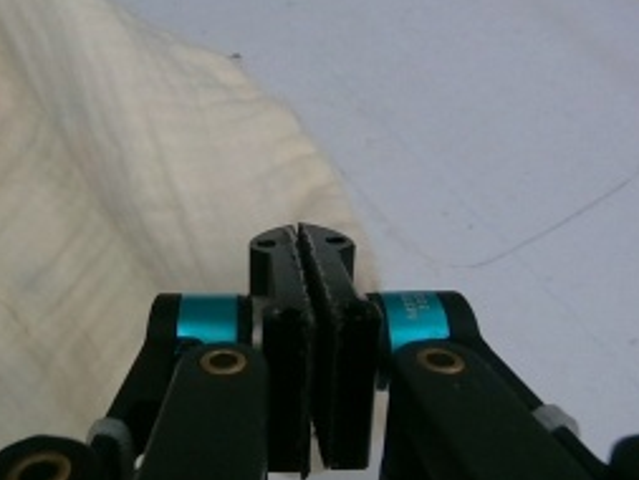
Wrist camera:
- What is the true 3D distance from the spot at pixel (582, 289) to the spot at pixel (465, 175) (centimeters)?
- 7.0 centimeters.
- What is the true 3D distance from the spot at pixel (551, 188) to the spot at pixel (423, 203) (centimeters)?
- 6.4 centimeters.
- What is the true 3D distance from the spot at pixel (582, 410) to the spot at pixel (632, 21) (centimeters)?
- 25.8 centimeters.
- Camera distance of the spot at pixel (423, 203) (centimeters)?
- 25.9 centimeters.
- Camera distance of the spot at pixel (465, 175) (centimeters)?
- 27.2 centimeters.
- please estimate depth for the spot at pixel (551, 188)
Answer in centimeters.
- 27.5 centimeters.
